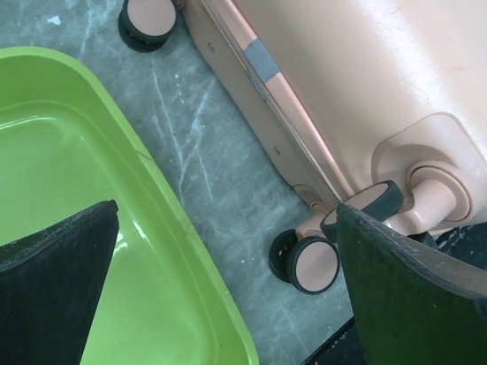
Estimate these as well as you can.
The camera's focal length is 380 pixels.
1. Does a leftward nudge carry the luggage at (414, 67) away from the centre or toward the centre of the image?
toward the centre
2. Turning the picture 90 degrees anticlockwise into portrait, which half would hold the wheel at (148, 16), the top or bottom?
bottom
3. From the camera's view, would pushing the wheel on its right side make it slide toward the luggage?
no
4. First claim: the wheel is nearer the camera than the luggage. Second claim: the luggage is nearer the camera than the wheel. Which is false, the second claim or the first claim?
the first claim
